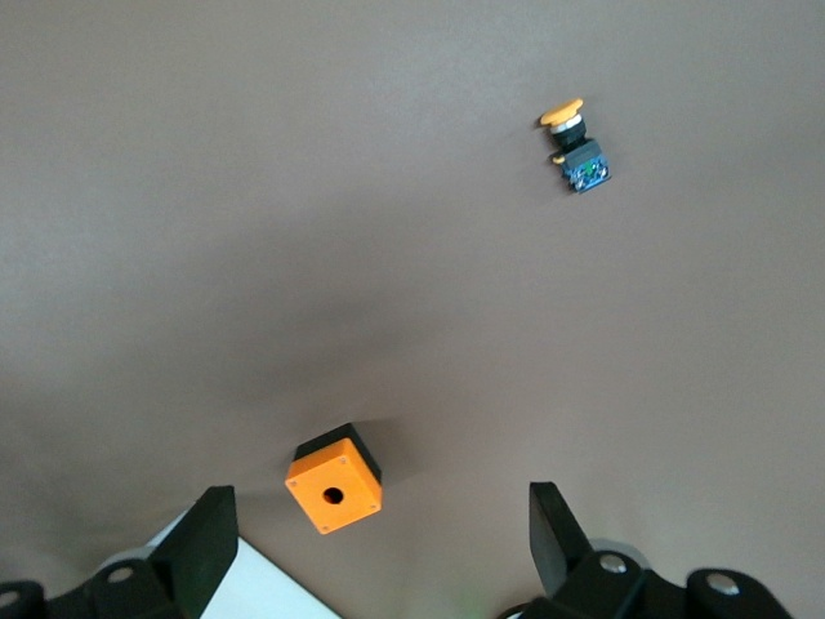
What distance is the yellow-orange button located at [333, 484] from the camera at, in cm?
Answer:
50.7cm
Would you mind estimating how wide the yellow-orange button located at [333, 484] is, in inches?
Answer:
3.1in
